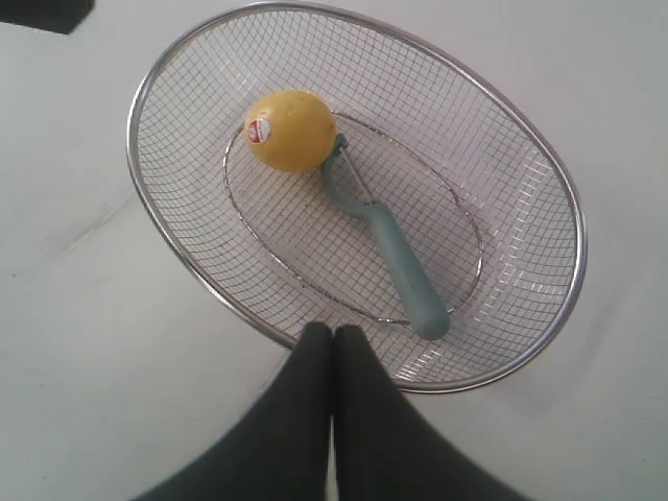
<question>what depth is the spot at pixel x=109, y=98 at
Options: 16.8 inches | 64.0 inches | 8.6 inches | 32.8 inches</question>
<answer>16.8 inches</answer>
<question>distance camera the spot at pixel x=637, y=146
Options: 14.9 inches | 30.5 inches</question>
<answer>14.9 inches</answer>
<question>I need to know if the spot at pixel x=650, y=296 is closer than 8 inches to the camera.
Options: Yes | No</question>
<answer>No</answer>
